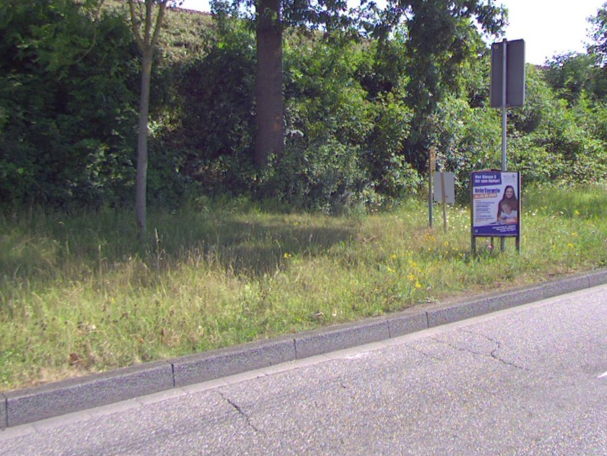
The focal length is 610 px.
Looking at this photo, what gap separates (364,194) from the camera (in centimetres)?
1430

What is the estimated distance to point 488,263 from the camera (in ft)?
25.6

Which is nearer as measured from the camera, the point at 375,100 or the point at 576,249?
the point at 576,249

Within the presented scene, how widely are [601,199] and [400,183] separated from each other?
5908 mm

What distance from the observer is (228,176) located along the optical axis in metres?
13.8

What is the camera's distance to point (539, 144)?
65.9ft

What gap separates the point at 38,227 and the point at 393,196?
26.3ft

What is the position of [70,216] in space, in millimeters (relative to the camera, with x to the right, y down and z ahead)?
(-3537, -189, 9683)

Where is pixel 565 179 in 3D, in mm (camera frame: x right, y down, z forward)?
(7974, -1389, 18182)

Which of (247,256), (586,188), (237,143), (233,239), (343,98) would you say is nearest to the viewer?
(247,256)

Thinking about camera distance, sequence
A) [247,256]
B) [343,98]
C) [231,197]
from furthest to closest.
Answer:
1. [343,98]
2. [231,197]
3. [247,256]

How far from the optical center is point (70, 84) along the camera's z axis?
1248cm

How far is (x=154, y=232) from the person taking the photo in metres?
9.13

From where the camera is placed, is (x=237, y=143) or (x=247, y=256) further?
(x=237, y=143)

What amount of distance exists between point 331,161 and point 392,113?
6.95 feet

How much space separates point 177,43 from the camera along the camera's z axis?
19267 mm

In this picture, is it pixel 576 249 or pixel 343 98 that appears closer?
pixel 576 249

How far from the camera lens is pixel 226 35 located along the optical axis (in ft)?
53.2

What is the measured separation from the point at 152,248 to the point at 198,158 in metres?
6.55

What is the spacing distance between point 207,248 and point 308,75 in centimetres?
956

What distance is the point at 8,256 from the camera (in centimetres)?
712

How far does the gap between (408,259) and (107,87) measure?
27.3ft

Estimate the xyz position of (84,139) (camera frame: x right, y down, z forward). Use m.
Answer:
(-3.64, -1.43, 10.42)
